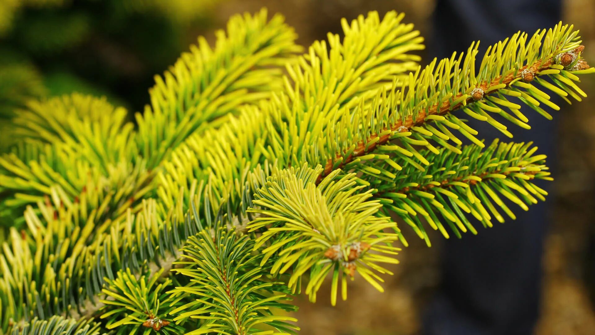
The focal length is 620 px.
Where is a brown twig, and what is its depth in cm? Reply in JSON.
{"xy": [430, 112], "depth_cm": 30.0}
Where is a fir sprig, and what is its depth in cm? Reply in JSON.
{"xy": [321, 230], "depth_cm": 25.5}
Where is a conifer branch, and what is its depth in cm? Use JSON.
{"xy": [455, 107], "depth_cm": 29.6}
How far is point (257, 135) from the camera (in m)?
0.358
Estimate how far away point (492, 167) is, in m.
0.320
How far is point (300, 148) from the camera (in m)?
0.334
